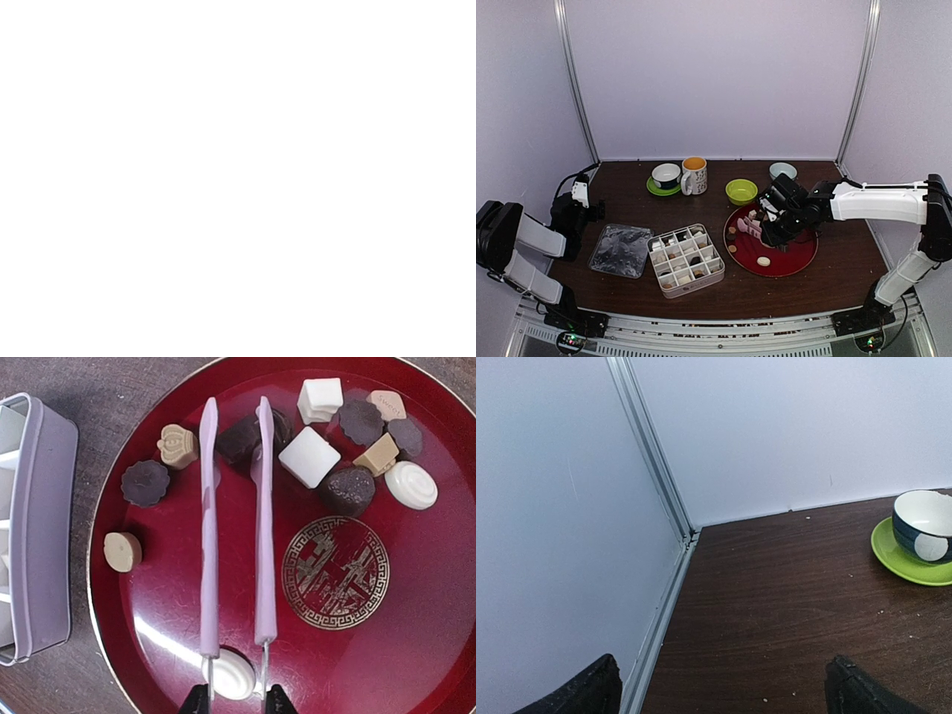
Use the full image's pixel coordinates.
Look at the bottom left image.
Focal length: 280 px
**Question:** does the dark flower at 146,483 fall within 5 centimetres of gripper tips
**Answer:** No

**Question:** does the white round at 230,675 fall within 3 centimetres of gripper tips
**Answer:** No

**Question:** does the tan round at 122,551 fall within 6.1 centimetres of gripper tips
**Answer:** No

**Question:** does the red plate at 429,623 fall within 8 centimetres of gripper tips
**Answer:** No

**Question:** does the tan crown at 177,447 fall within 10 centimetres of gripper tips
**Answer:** No

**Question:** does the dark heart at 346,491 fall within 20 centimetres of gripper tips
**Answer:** Yes

